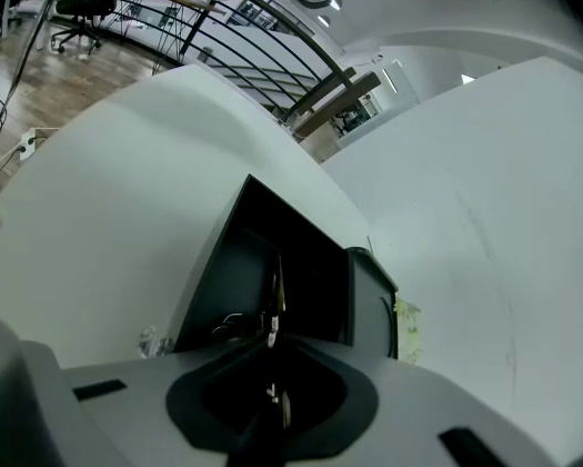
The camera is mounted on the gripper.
The picture puts the point at (208, 159) at a depth of 17.3 cm.
Taking depth into account, the point at (168, 338) and the container located at (242, 267) are 8.6 cm apart.
Comparing the container located at (242, 267) with the point at (212, 277), the object at greater depth is the container located at (242, 267).
The depth of the point at (166, 219) is 11.9 cm.
The estimated distance from the point at (383, 181) to the point at (166, 219) is 67.1 cm.
In terms of distance to the camera, between the point at (383, 181) and the point at (136, 329) the larger belongs to the point at (383, 181).
